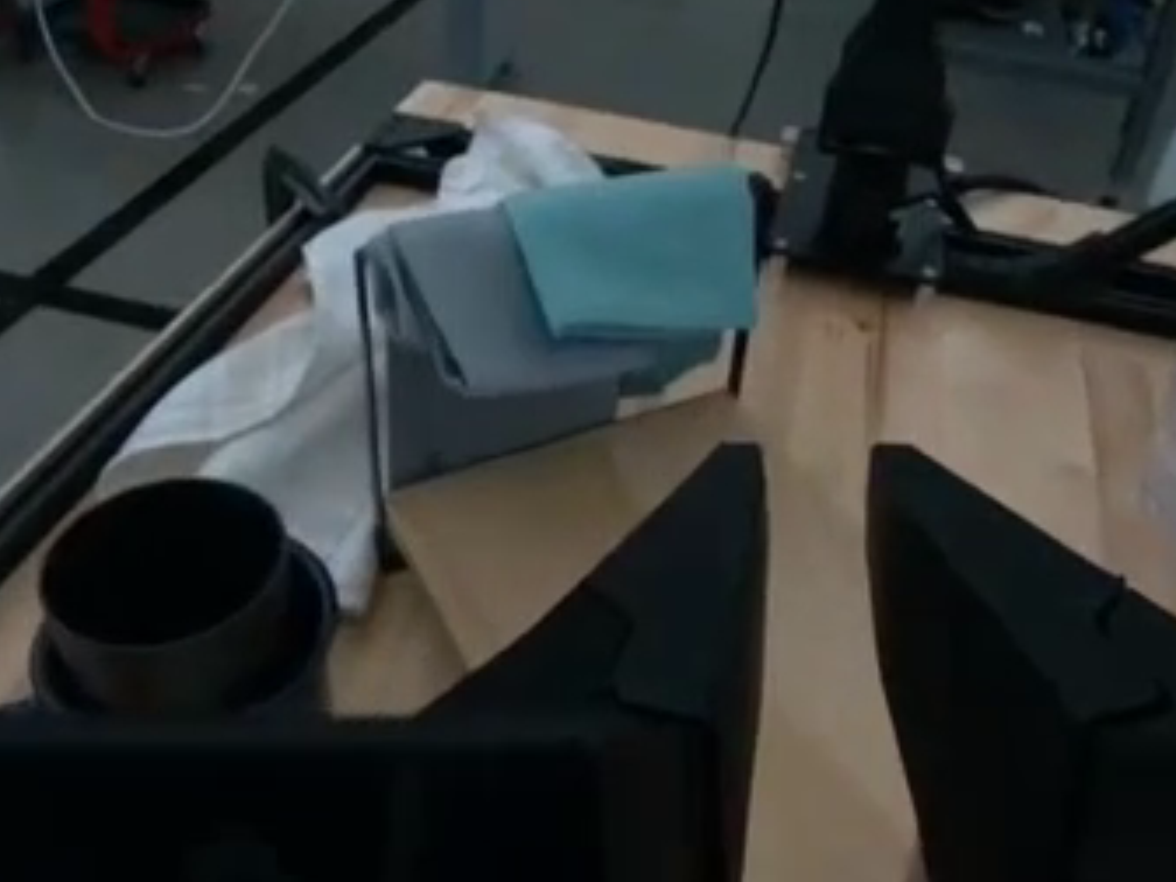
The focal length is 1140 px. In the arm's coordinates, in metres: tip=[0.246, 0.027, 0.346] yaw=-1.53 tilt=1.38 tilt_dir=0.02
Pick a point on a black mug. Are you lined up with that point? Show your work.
Black mug: at (183, 600)
Going straight down, the gripper lands: below the image
Error right in the image ≈ -0.187 m
Error up in the image ≈ 0.222 m
Image right, in the arm's axes = (cos(yaw), sin(yaw)) = (cos(-1.53), sin(-1.53)) = (0.041, -0.999)
Image up, in the arm's axes = (-sin(yaw), cos(yaw)) = (0.999, 0.041)
Move = error right * image right + error up * image up = -0.187 * (0.041, -0.999) + 0.222 * (0.999, 0.041) = (0.214, 0.196) m
Goal = tip + move = (0.246, 0.027) + (0.214, 0.196) = (0.460, 0.223) m
Length of the move = sqrt(0.214^2 + 0.196^2) = 0.290 m
Lined up (within 0.02 m)? 0.290 >= 0.02, so no
